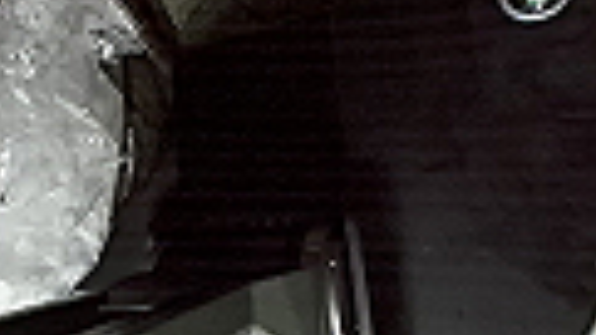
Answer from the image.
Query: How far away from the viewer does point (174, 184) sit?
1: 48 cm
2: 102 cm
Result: 1
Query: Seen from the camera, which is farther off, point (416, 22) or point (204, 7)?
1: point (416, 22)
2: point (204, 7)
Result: 2
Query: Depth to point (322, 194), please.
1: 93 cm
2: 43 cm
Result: 2
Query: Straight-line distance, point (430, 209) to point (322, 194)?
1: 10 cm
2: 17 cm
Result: 1
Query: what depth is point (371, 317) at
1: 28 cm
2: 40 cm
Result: 2
